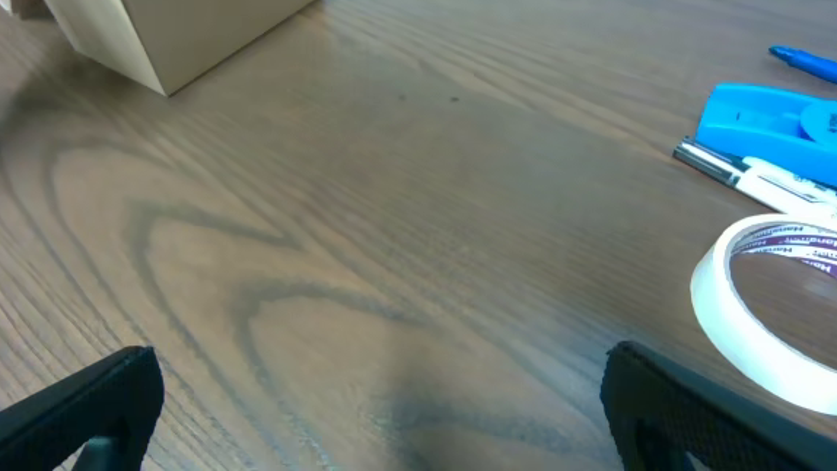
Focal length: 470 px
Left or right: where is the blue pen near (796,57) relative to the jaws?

Right.

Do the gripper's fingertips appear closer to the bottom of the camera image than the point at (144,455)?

No.

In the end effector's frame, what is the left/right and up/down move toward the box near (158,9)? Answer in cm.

Left: 15.3 cm; up: 6.0 cm.

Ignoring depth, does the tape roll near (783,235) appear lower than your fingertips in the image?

No.

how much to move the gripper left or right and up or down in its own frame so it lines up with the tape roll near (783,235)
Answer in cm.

Right: 20.6 cm; down: 4.1 cm.

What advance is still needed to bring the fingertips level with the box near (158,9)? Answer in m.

Approx. 0.279 m.

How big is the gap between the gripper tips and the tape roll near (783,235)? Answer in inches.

Approx. 9.9 in.

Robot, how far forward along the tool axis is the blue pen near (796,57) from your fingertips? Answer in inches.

Approx. 11.4 in.

